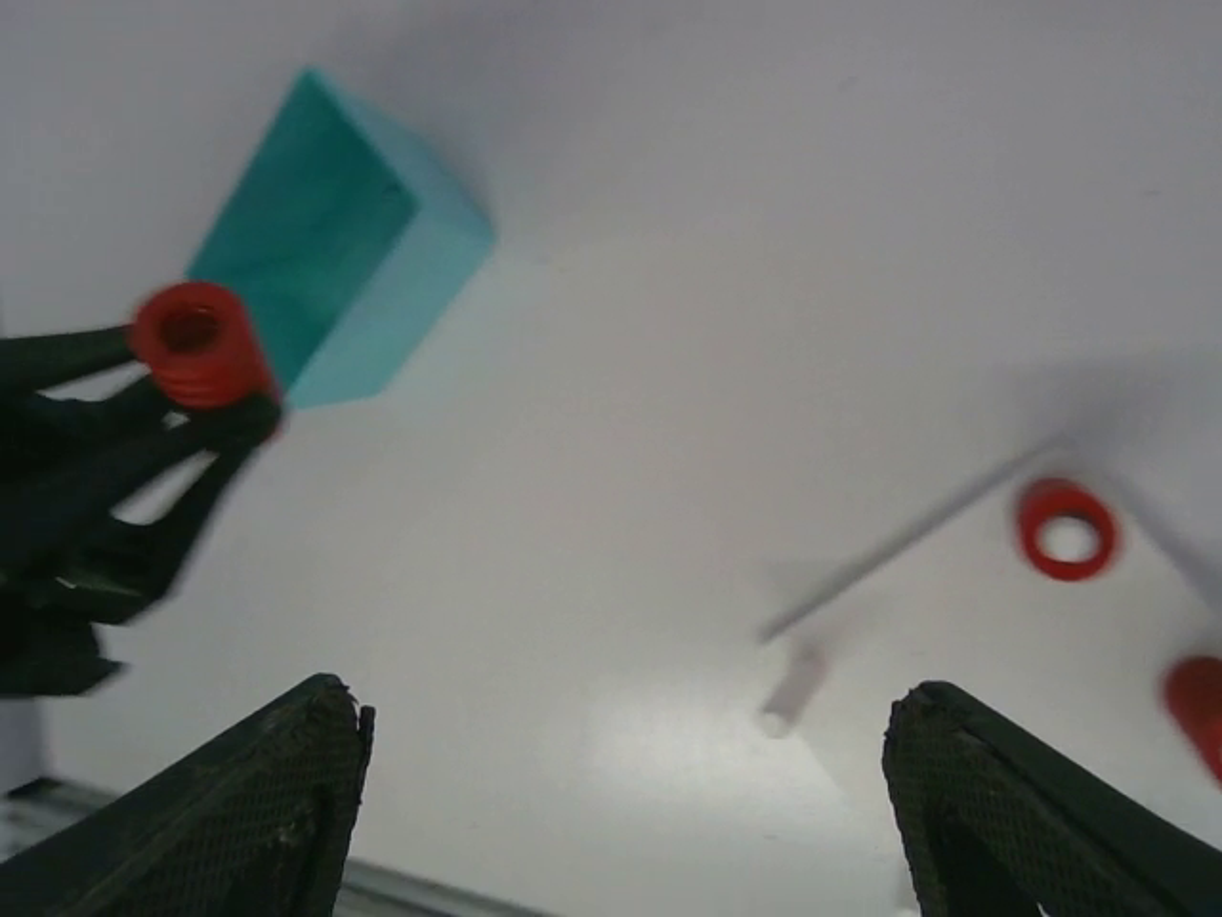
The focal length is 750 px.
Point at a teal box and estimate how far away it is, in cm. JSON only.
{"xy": [346, 239], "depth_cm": 43.9}
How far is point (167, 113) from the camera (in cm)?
50.7
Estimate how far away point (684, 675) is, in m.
0.367
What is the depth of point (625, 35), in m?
0.358
